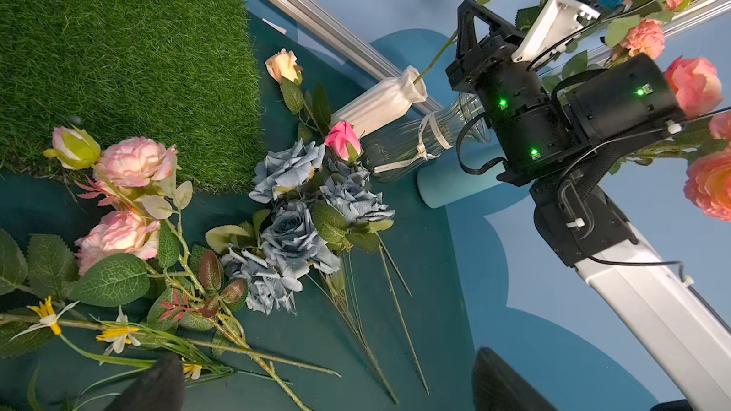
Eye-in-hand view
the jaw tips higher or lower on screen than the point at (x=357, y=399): higher
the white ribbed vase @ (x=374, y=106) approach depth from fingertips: 39cm
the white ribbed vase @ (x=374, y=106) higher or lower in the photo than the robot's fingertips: higher
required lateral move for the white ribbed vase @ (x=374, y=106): right
